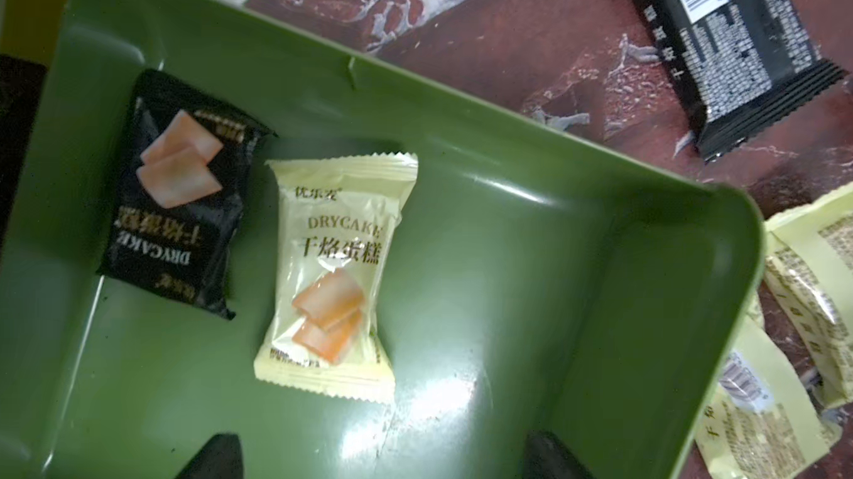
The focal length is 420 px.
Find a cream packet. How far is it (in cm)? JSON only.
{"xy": [321, 352], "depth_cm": 15.6}
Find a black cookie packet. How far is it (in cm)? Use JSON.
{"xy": [191, 140], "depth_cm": 14.8}
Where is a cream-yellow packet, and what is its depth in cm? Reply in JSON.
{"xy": [765, 434], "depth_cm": 15.1}
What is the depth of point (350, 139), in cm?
16.7
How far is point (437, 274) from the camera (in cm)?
17.1
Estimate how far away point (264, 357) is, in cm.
16.0
